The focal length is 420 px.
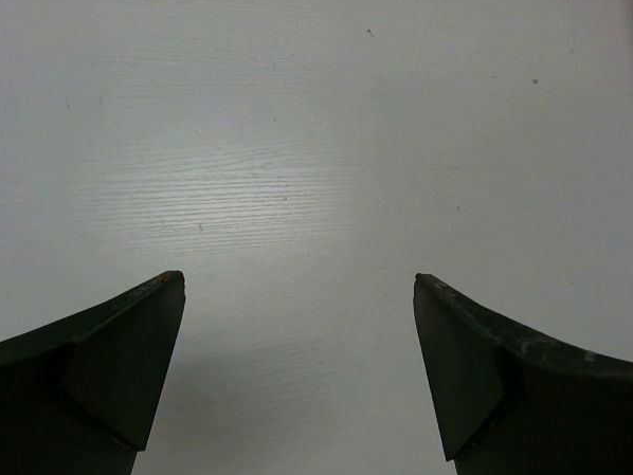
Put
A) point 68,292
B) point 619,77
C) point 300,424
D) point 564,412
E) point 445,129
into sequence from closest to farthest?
1. point 564,412
2. point 68,292
3. point 300,424
4. point 445,129
5. point 619,77

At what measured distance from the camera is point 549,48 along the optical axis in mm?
486

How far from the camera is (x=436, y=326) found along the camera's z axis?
12.2 centimetres

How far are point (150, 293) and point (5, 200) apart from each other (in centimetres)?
27.3

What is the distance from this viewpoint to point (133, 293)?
11.9cm

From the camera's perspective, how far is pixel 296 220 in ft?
1.241

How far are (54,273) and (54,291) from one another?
14mm

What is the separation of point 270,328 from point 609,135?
1.523ft

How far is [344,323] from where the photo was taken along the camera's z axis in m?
0.382

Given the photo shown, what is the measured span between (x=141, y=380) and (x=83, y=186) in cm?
26.8

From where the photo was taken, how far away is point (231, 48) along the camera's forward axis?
14.77 inches

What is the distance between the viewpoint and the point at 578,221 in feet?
1.557

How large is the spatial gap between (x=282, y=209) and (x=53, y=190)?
7.27 inches

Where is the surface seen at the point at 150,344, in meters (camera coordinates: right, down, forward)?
(-0.048, 0.031, 0.121)

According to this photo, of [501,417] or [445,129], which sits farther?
[445,129]

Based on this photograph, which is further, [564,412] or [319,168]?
[319,168]

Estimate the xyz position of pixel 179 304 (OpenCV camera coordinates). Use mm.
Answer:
(-49, 24, 149)

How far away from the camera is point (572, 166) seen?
0.479 metres

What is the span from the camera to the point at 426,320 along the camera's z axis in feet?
0.442

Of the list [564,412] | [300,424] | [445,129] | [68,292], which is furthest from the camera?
[445,129]

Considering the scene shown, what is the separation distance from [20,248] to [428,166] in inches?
14.44

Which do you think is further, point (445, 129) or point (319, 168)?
point (445, 129)

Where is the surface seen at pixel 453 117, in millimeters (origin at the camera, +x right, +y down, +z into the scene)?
(145, -126, 438)
